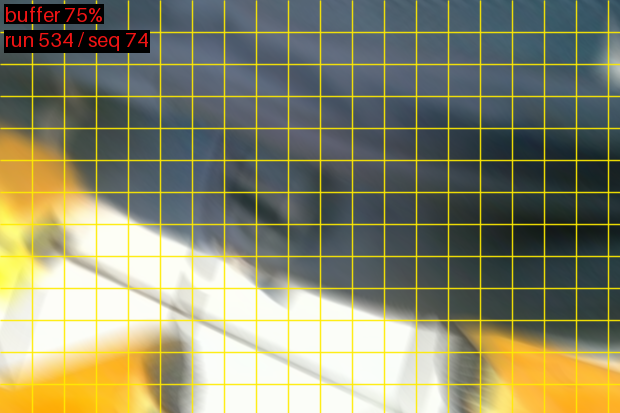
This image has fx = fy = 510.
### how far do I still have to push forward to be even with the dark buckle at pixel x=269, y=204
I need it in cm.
5.9 cm

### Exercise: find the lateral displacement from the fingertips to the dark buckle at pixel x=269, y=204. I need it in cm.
left 1.3 cm

